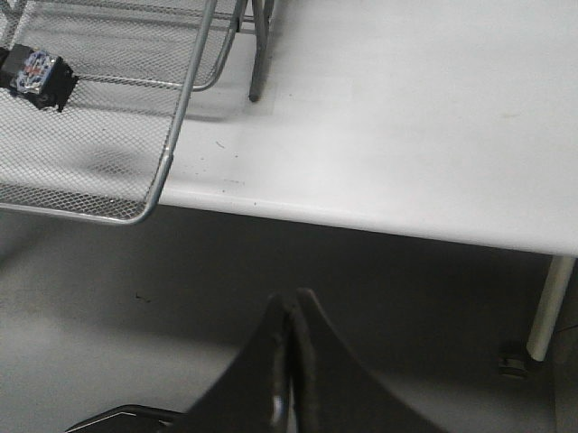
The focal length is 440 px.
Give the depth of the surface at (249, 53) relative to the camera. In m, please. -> About 0.469 m.
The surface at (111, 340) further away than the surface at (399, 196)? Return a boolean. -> True
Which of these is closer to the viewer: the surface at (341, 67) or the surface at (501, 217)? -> The surface at (501, 217).
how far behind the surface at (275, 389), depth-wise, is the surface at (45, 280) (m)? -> About 1.088 m.
